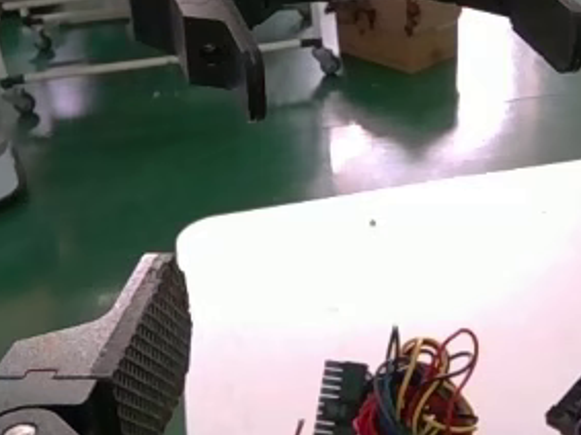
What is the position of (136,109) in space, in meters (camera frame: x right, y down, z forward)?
(-0.433, -0.311, 2.678)

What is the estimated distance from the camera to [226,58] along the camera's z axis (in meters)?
0.33

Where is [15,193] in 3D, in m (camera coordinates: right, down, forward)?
(-0.672, -0.057, 2.334)

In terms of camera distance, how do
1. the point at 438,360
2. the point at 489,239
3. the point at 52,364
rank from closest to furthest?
the point at 52,364, the point at 438,360, the point at 489,239

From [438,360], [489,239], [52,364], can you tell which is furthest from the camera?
[489,239]

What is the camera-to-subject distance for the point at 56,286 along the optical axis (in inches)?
77.79

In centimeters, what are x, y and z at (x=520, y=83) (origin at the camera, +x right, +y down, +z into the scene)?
(66.9, -39.0, 253.9)

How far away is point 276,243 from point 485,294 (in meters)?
0.23

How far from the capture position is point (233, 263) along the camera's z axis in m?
0.91

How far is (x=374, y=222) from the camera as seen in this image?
3.100 ft

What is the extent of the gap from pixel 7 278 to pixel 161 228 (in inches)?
13.47

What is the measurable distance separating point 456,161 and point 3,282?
1.08 meters

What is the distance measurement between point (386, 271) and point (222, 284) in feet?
0.52

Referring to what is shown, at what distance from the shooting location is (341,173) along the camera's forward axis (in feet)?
7.31

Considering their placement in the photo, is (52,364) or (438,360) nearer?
(52,364)

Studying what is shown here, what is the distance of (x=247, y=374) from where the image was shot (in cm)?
76.9

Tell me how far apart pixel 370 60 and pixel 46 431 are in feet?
8.76

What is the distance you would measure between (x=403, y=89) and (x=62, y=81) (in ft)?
3.59

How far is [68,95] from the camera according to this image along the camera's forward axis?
2.83 meters

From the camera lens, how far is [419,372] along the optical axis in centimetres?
33.5

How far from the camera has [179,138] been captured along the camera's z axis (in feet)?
8.18
